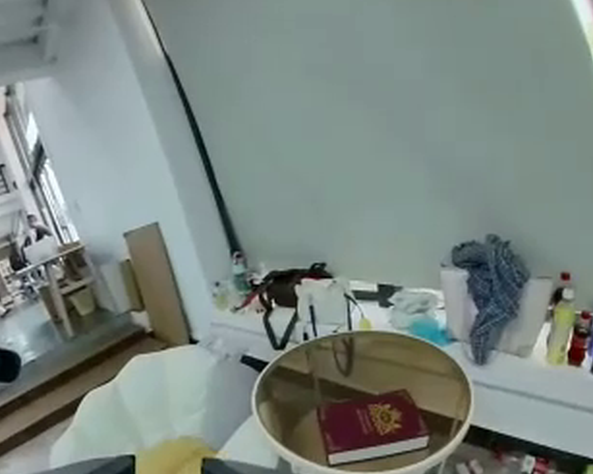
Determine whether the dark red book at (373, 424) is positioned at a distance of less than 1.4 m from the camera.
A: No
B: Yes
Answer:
B
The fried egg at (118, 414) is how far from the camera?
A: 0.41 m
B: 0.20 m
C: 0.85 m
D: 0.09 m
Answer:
C
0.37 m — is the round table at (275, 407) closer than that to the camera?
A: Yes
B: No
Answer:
B
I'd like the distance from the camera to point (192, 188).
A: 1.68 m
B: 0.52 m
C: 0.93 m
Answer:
A
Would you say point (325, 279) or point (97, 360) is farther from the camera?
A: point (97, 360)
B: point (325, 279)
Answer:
A
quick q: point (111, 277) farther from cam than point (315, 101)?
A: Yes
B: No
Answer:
A
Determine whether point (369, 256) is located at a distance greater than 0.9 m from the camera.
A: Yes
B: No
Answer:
A
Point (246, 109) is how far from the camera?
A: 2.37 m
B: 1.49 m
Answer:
B
